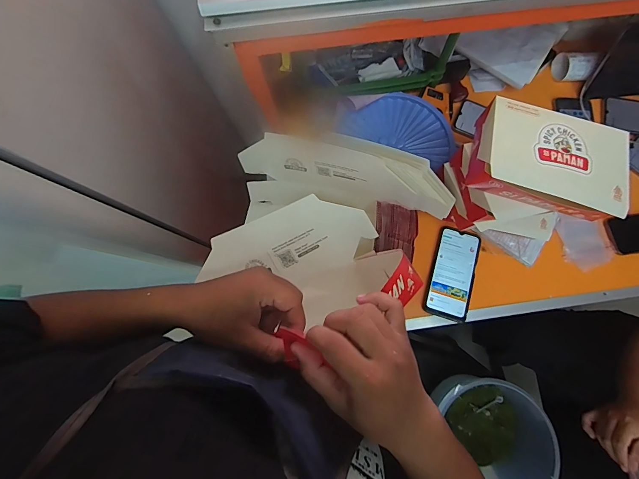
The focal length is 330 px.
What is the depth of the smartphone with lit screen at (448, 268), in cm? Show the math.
Opposite edges: (462, 230), (443, 318)
Physical span ≈ 16.8 cm
Span in pixels = √((462 - 443)² + (318 - 230)²) = 90 px
Distance from the camera = focal length × physical span / span in pixels = 330 × 16.8 / 90 = 61.6 cm
